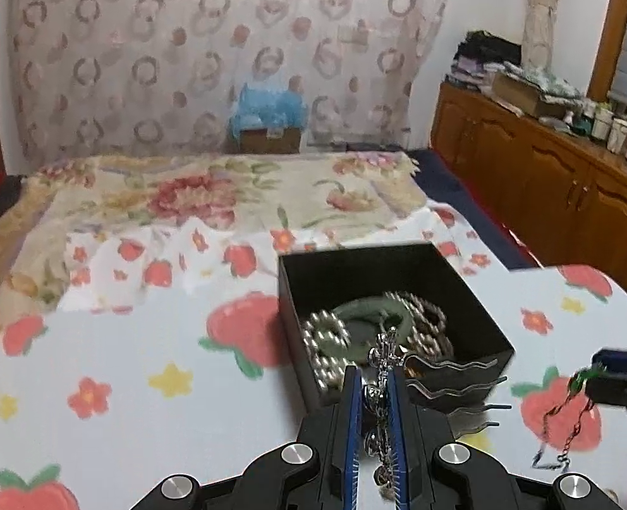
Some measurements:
How do the surface at 603,40 and the surface at 428,212 compare, which is closer to the camera? Answer: That's the surface at 428,212.
What is the Euclidean distance between the surface at 603,40 and the surface at 484,88? Answer: Around 2.3 feet.
What distance separates the surface at 559,181 from the camera? Answer: Its depth is about 4.3 feet.
Between the surface at 428,212 and the surface at 559,181, how far is it? Answer: Estimated: 2.5 feet.
From where this photo was taken, how far away is the surface at 387,114? Answer: About 6.6 feet from the camera.
Would the surface at 484,88 be farther from the viewpoint than the surface at 557,426? Reply YES or NO. Answer: YES
